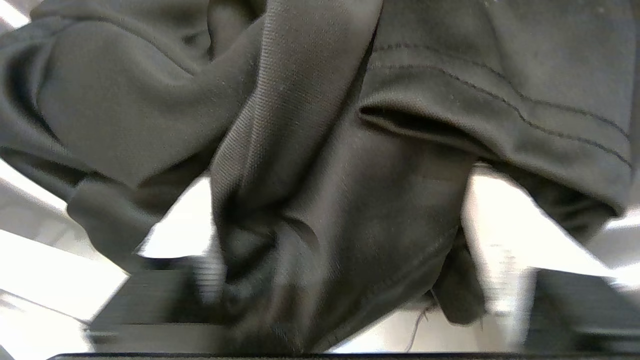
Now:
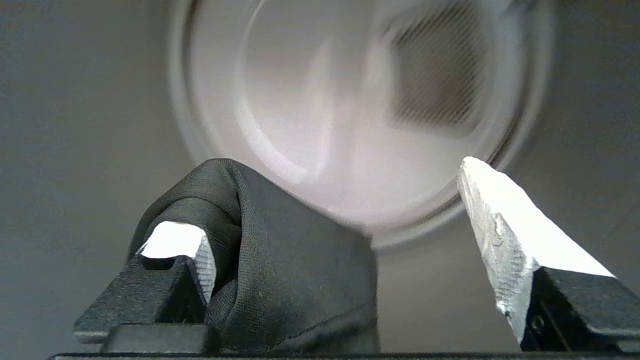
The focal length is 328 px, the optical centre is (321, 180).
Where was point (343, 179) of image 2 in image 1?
out of view
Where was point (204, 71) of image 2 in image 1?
out of view
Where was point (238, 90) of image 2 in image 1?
out of view
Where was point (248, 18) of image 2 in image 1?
out of view
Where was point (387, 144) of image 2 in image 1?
out of view
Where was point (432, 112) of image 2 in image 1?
out of view
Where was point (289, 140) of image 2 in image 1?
out of view
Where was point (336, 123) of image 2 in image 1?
out of view
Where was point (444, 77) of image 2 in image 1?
out of view
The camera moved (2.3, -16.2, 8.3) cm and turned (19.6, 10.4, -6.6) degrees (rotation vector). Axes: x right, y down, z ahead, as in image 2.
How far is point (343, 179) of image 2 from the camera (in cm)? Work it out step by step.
Match in image 1: out of view, so can't triangulate
Estimated depth ≈ 65.5 cm
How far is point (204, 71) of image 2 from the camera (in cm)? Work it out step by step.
Match in image 1: out of view, so can't triangulate
Estimated depth ≈ 61.3 cm
